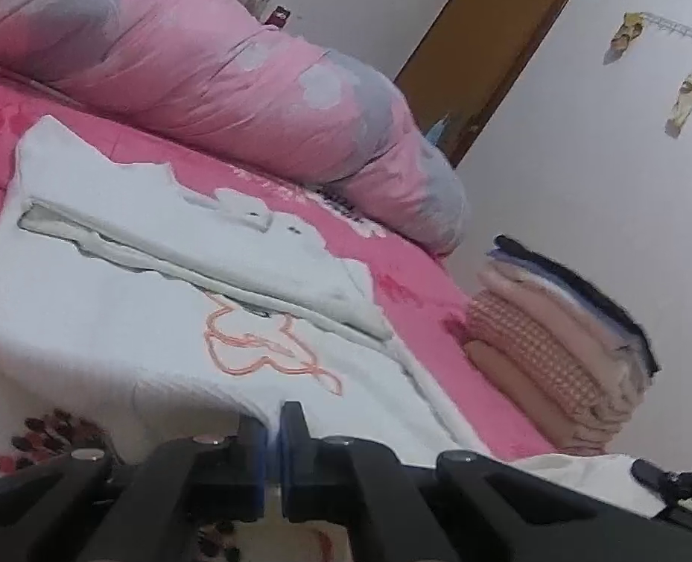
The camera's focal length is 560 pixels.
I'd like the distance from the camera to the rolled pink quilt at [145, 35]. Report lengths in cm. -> 68.3 centimeters.
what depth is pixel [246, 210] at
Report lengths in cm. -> 75.5 centimeters.
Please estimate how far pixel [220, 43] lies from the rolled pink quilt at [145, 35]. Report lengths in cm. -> 13.0 centimeters.
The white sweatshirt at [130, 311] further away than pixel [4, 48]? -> No.
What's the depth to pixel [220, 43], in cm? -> 77.9 centimeters.
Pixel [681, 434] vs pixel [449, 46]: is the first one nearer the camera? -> Yes.
